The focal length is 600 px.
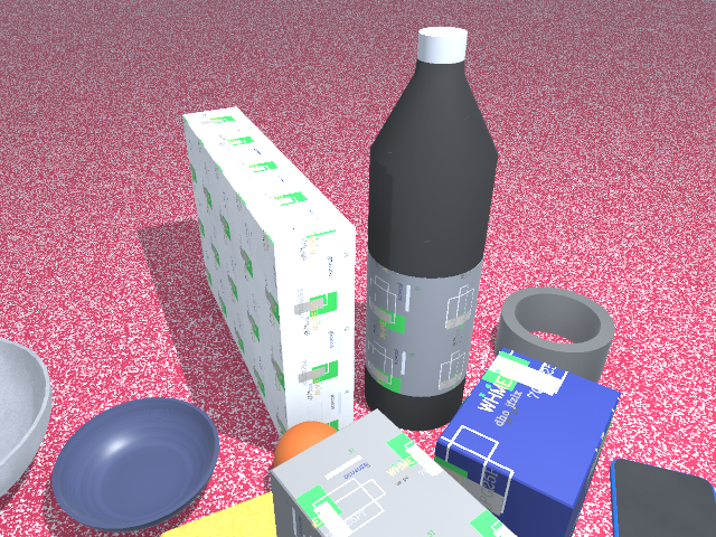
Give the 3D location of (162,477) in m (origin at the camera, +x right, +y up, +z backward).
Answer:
(-0.152, -0.162, -0.458)

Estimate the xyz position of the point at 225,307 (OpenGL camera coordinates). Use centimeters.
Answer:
(-13.6, -4.0, -60.9)

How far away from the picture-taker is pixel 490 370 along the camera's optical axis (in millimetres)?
341

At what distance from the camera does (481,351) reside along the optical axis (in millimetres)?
596

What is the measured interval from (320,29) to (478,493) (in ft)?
5.973

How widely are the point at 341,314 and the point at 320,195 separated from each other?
87 millimetres

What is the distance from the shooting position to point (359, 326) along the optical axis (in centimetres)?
62.7

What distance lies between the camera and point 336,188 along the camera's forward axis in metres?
0.908

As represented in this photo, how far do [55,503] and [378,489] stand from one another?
30.9 centimetres

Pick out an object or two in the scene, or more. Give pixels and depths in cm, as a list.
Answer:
- bottle (426, 238): 40.7 cm

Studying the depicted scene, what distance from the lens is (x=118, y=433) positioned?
481 mm

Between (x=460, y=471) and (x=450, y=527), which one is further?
(x=460, y=471)

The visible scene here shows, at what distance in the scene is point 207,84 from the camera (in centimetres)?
137.9

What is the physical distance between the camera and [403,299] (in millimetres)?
439

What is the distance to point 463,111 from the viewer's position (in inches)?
15.07

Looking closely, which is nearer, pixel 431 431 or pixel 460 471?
pixel 460 471

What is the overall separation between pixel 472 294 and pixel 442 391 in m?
0.089
